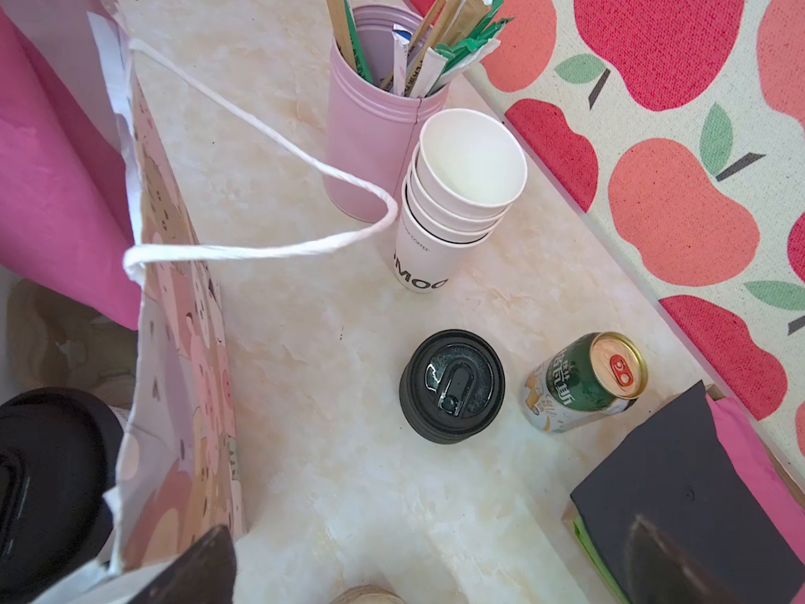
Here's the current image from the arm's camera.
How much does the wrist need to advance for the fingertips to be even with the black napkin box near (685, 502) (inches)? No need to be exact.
8 in
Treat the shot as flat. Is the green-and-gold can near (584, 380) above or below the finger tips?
above
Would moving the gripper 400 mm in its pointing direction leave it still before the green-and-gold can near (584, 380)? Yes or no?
no
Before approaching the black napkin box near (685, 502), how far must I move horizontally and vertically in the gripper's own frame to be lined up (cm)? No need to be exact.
24 cm right and 22 cm down
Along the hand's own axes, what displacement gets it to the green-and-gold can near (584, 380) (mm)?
127 mm right, 104 mm down and 206 mm forward
